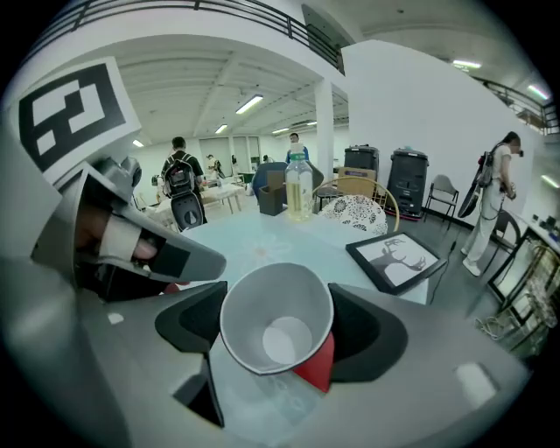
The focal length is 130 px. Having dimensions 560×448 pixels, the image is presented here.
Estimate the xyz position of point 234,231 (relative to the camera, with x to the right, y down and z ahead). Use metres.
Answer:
(-0.141, 0.032, 0.413)

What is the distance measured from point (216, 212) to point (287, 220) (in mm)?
3252

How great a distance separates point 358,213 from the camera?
689 millimetres

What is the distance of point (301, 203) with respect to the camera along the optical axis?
39.9 cm

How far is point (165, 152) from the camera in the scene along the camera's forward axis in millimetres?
4005

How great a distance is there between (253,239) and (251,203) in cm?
331.9

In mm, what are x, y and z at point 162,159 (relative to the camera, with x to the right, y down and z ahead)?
(-4635, -2473, 4020)

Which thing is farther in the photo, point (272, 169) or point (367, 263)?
point (272, 169)

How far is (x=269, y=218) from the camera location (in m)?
0.48

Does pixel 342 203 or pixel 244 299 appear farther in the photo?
pixel 342 203

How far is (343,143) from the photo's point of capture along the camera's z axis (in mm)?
3857

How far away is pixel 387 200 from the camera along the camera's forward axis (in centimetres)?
178.5

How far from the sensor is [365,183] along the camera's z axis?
5.832 feet

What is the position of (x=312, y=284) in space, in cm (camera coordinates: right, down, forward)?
(2.4, 4.4, 8.5)

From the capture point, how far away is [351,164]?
1982 mm

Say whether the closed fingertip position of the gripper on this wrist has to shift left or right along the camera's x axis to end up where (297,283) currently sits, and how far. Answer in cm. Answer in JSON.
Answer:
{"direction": "right", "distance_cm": 2.1}

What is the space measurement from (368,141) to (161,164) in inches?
267.07

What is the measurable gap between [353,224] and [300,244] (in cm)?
50.7

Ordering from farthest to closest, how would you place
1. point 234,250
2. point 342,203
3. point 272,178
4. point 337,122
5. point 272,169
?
point 337,122
point 272,169
point 342,203
point 272,178
point 234,250

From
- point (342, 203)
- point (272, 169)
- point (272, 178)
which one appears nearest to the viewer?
point (272, 178)

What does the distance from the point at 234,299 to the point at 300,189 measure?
348 mm

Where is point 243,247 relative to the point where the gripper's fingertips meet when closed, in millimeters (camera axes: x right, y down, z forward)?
(-82, 14, 228)

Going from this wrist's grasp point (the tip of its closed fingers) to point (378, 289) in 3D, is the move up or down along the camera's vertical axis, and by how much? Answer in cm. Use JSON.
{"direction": "down", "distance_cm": 6.3}

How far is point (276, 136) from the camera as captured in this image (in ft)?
16.94

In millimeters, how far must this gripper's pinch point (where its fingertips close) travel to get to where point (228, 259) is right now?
220

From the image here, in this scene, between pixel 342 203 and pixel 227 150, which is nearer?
pixel 342 203

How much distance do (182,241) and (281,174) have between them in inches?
17.83
